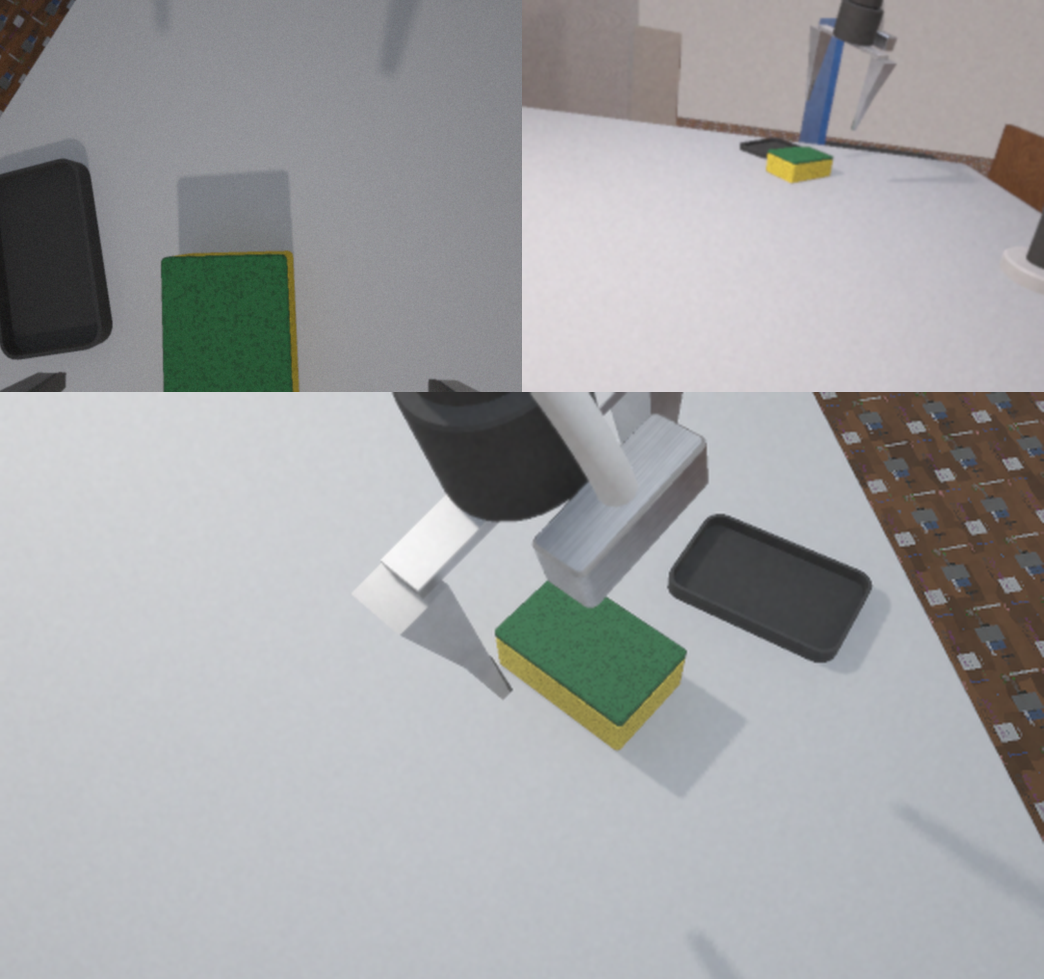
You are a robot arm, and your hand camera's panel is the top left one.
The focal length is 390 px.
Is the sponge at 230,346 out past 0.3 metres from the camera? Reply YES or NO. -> NO.
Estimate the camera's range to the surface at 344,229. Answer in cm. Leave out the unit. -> 22.5
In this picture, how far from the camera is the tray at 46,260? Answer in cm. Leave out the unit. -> 25.4
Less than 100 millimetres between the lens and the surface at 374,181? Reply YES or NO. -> NO.
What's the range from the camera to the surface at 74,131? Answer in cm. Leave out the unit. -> 26.2
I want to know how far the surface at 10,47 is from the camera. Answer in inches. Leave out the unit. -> 55.6
